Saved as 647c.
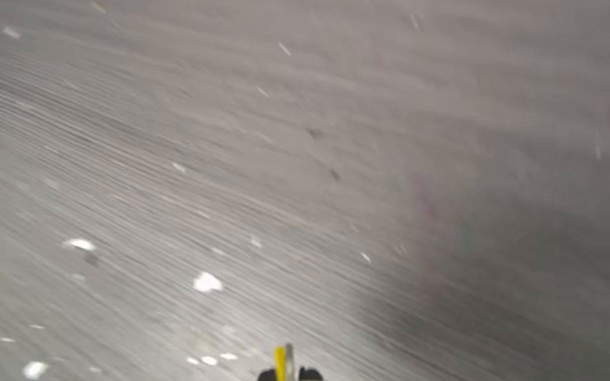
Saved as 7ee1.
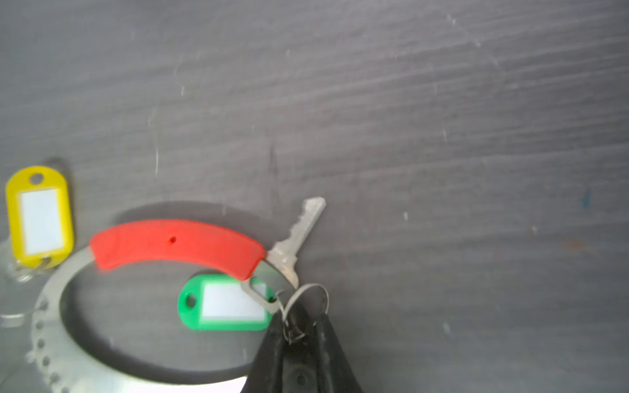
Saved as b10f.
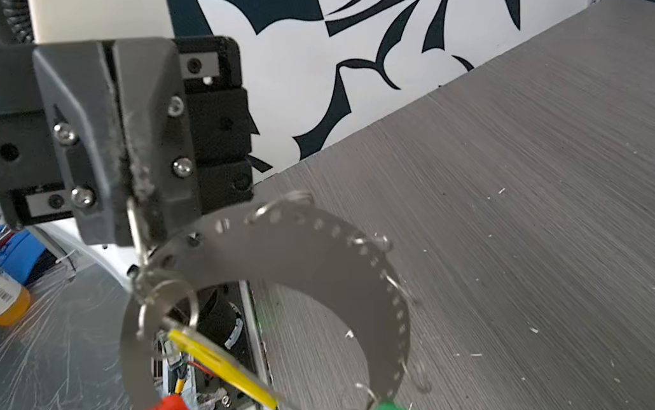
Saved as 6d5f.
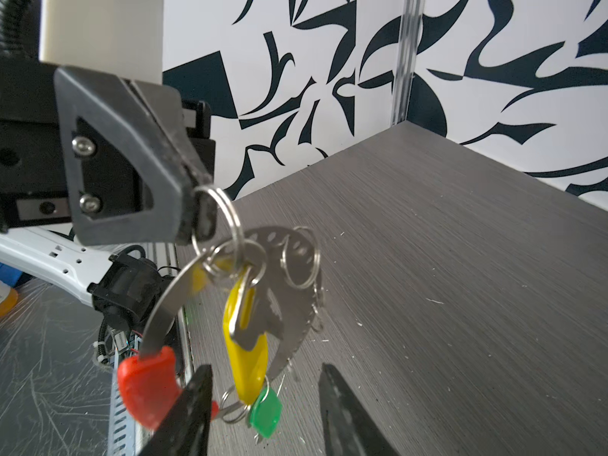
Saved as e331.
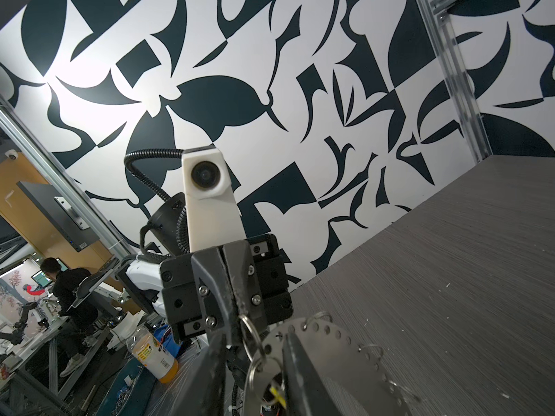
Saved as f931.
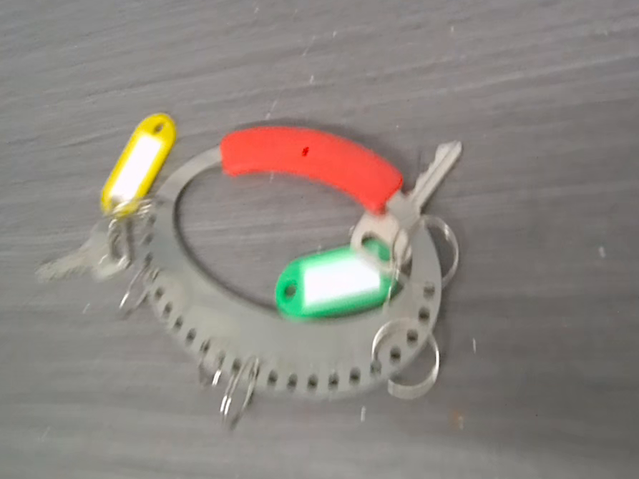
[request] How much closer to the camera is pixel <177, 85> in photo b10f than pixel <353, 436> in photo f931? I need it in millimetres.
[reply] 24 millimetres
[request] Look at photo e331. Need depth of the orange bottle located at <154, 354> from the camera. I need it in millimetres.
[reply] 642 millimetres
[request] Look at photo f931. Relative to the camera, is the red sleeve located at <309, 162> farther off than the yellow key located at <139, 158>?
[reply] no
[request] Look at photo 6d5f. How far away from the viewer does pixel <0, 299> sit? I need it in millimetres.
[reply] 456 millimetres
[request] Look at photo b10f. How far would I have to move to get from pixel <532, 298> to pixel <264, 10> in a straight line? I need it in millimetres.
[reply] 504 millimetres
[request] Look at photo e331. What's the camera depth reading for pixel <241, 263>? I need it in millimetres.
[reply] 159 millimetres
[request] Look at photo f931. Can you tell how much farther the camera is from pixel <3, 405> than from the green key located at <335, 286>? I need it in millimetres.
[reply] 52 millimetres
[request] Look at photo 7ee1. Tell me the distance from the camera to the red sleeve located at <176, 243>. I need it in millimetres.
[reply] 99 millimetres
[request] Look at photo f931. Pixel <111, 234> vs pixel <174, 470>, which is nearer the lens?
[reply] pixel <174, 470>
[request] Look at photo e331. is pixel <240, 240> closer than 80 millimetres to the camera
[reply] no
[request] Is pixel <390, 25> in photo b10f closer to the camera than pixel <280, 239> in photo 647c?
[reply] no
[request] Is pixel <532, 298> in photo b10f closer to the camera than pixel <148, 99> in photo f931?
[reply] no
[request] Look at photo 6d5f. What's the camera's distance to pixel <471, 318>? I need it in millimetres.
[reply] 395 millimetres
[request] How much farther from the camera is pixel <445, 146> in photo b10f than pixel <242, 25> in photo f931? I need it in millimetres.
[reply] 386 millimetres
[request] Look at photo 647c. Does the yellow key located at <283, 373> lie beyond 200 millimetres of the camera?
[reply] no
